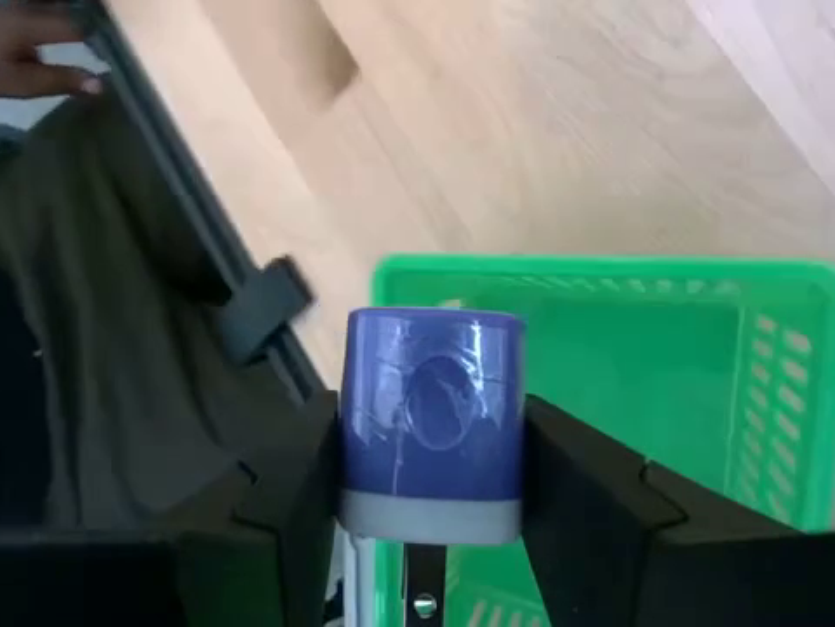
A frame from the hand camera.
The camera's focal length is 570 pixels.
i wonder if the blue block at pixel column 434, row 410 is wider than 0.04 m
no

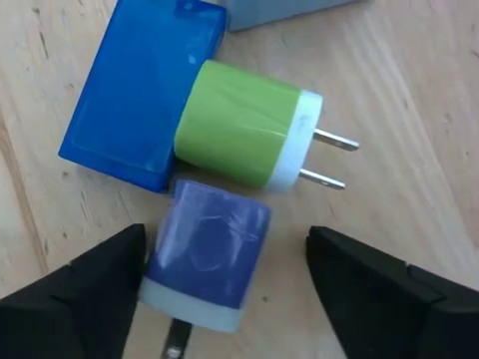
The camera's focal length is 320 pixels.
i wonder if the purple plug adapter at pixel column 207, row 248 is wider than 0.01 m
yes

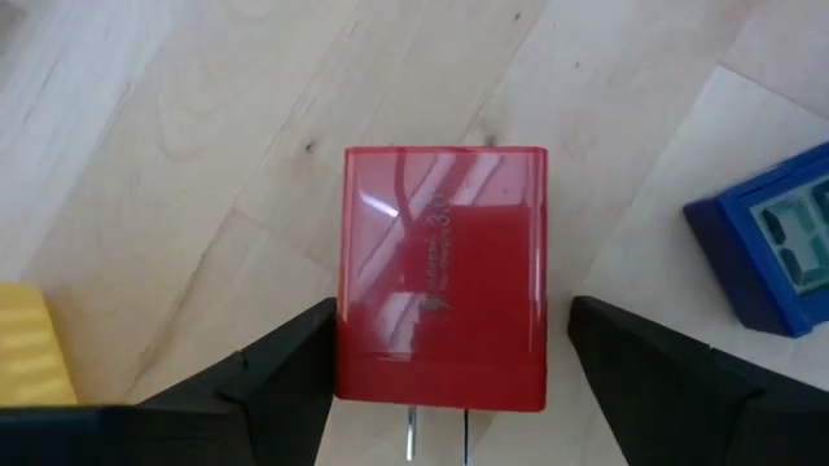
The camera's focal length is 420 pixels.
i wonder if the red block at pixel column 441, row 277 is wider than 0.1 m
no

